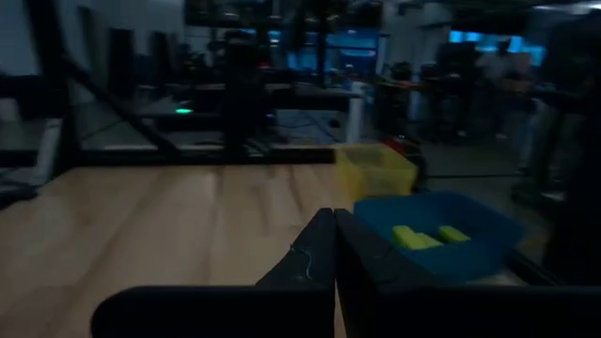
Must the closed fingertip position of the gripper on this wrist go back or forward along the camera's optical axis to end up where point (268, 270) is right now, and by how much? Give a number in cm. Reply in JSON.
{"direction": "forward", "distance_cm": 26.9}

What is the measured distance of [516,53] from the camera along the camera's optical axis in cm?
390.9

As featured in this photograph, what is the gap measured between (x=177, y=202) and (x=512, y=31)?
502.2cm

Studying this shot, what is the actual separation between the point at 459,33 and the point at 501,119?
4.283 feet

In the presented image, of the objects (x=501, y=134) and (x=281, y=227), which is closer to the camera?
(x=281, y=227)

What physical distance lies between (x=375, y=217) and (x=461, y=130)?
4474mm

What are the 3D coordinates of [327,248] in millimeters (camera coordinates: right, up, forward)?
(6, -19, 74)

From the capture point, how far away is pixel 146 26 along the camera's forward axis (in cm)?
395.0

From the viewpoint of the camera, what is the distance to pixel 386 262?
0.067 m

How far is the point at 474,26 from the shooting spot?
416.2 centimetres

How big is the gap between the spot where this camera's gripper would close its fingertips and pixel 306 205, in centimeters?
44.9

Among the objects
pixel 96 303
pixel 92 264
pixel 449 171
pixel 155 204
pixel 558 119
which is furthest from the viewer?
pixel 449 171

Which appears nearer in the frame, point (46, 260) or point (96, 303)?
point (96, 303)

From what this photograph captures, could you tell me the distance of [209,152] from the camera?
0.764 metres

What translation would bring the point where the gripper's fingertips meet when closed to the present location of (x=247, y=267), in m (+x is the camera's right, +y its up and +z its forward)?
(-0.080, -0.102, 0.273)

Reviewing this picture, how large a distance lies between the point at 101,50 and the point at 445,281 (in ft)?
16.550

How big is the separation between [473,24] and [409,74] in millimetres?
1034

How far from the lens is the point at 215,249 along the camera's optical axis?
414 millimetres

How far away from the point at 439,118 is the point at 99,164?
4.444 metres

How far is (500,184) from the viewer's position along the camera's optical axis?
297.7 centimetres

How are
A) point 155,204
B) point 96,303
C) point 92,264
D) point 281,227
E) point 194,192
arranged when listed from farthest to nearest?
point 194,192
point 155,204
point 281,227
point 92,264
point 96,303

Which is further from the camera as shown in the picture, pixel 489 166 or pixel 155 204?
pixel 489 166

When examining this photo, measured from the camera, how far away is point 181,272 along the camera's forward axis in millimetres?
367

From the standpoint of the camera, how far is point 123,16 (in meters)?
3.954

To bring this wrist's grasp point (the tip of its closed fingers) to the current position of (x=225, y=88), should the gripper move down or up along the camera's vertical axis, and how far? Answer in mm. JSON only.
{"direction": "up", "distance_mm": 166}

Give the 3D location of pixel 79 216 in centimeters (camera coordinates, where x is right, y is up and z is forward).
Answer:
(-35.5, -7.2, 48.0)

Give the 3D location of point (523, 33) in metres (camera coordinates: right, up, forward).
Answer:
(2.930, 1.832, 4.022)
